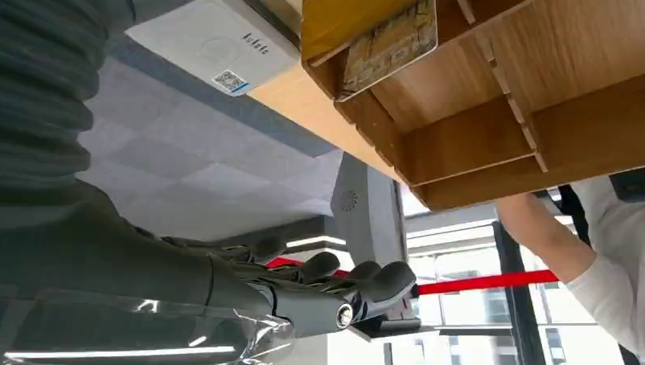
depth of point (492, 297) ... 3.256m
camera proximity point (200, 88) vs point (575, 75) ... Point (575, 75)
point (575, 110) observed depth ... 0.248m
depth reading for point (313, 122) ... 0.425m
